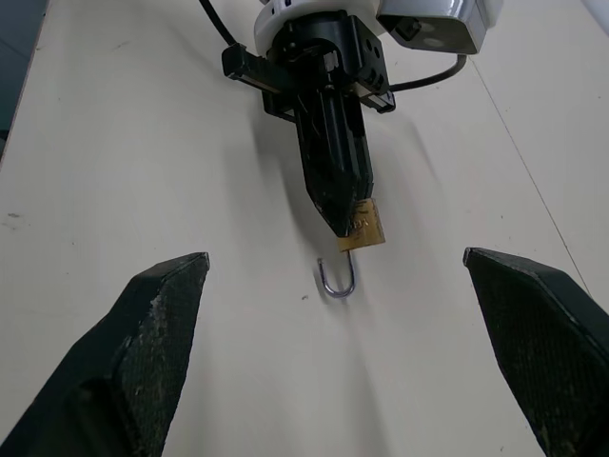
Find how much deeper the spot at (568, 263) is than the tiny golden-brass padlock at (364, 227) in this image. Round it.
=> 12 centimeters
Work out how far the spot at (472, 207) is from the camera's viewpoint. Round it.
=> 29 centimeters
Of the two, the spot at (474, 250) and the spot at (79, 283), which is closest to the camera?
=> the spot at (474, 250)
